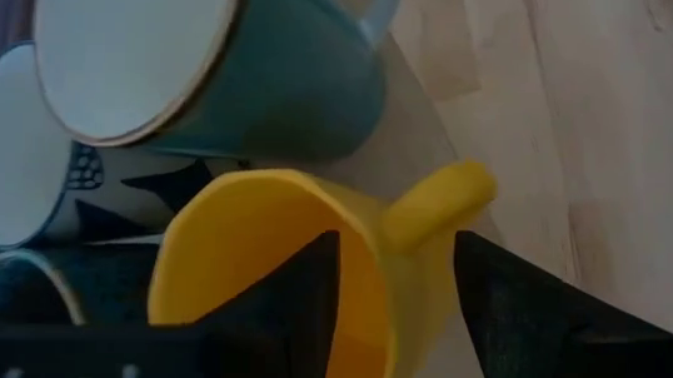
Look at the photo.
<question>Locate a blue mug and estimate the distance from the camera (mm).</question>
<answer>204,66, 108 mm</answer>
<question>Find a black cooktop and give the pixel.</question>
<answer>There isn't a black cooktop in this view.</answer>
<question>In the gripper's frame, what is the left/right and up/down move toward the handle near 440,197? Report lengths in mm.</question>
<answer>12 mm right / 9 mm up</answer>
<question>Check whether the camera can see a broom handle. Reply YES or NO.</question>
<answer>NO</answer>
